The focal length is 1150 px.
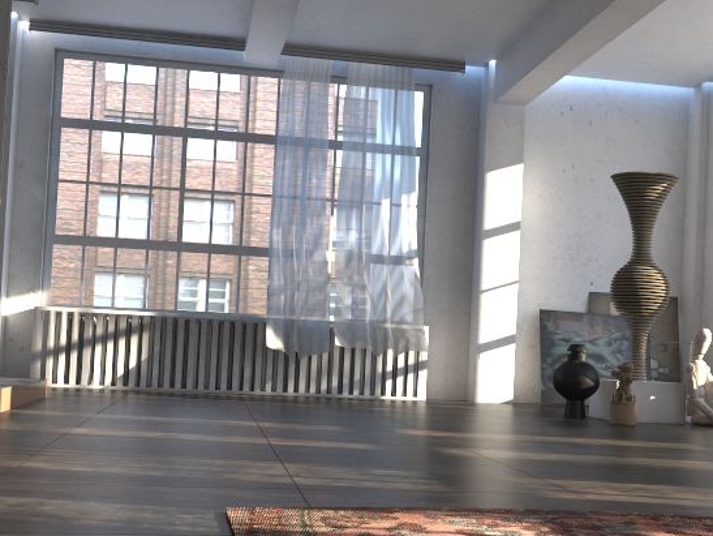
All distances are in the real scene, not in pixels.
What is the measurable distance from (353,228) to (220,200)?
155cm

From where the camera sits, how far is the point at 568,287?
13.9m

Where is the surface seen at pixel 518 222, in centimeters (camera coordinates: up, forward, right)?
(54, 1345, 189)

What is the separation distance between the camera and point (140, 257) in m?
13.2

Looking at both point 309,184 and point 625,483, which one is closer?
point 625,483

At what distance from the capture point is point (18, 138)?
13182mm

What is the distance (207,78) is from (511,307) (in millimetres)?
4356

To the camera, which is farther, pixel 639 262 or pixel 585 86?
pixel 585 86

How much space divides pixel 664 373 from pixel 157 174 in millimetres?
6434

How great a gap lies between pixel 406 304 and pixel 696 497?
8.45m

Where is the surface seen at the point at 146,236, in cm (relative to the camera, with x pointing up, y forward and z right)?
(34, 1325, -234)

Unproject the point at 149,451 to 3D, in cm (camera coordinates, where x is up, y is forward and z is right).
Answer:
(-89, 562, -99)

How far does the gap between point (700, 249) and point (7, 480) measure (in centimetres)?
1092

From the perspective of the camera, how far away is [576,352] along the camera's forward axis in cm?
1060

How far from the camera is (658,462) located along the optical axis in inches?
240

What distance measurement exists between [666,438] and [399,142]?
6.28 metres

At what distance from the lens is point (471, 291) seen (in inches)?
540

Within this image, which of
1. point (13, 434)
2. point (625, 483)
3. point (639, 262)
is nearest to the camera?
point (625, 483)

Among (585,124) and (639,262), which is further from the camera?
(585,124)

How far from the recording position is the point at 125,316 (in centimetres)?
1285

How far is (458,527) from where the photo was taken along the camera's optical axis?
3.33 m

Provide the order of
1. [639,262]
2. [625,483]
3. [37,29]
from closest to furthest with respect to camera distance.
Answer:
[625,483] < [639,262] < [37,29]

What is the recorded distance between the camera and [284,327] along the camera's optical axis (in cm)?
1280
